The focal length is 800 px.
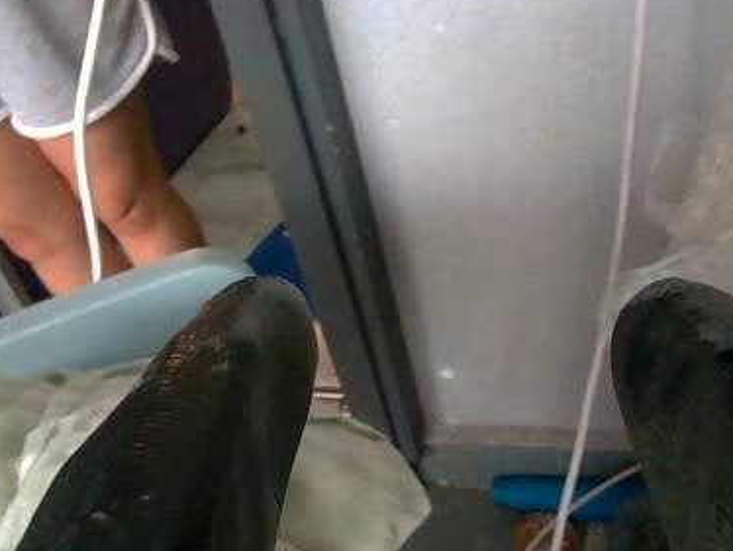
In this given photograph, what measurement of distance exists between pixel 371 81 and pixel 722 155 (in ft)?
2.087

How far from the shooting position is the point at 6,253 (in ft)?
4.004

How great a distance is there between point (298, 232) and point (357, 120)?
0.430 ft

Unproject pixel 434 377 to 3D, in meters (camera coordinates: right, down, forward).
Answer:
(0.085, 0.125, 0.990)

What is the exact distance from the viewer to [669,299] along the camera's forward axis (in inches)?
3.73

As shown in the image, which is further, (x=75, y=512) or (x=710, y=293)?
(x=710, y=293)

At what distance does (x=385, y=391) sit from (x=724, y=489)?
2.894 ft

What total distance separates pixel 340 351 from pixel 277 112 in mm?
296

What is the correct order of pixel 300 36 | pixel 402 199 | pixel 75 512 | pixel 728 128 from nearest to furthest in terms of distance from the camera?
pixel 75 512 → pixel 728 128 → pixel 300 36 → pixel 402 199

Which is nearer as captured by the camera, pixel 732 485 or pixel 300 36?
pixel 732 485

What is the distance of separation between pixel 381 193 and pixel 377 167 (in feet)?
0.100

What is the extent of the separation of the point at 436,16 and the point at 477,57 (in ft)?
0.176

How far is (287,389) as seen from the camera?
3.65 inches

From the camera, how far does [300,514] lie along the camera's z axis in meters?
0.285

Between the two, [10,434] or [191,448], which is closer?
[191,448]

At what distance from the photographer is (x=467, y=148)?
0.795m

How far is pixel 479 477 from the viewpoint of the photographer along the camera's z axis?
103.5cm

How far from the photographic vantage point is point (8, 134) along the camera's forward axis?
0.897m

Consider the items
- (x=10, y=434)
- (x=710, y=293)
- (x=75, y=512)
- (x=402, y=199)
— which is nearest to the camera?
(x=75, y=512)

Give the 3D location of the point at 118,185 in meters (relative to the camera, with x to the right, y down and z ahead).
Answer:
(-0.292, -0.108, 0.955)

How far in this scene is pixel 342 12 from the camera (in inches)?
29.24

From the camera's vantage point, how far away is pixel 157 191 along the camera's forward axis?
1.006 m

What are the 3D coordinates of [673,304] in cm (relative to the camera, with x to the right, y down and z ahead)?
(3.7, 0.3, 9.3)
